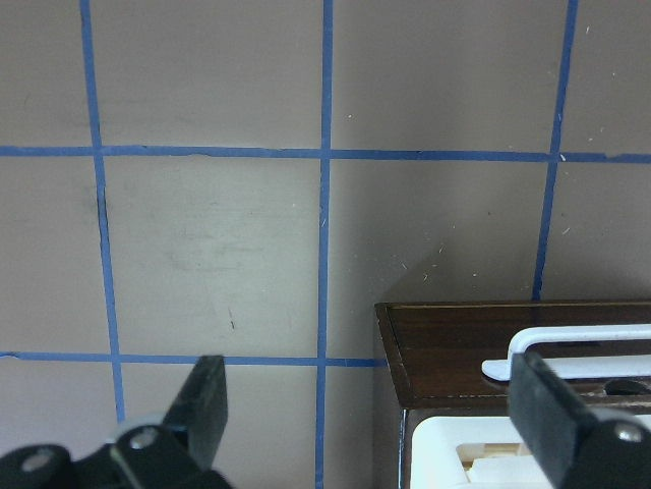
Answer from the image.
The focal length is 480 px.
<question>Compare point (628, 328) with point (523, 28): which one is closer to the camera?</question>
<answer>point (628, 328)</answer>
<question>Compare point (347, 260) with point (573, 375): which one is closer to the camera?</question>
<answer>point (573, 375)</answer>
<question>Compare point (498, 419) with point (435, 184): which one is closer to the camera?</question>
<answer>point (498, 419)</answer>
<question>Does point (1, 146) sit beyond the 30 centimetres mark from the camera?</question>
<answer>yes</answer>
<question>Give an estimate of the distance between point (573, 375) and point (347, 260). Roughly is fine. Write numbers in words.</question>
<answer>twenty-four centimetres</answer>
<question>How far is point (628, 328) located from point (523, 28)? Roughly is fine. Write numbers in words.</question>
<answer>thirty centimetres</answer>
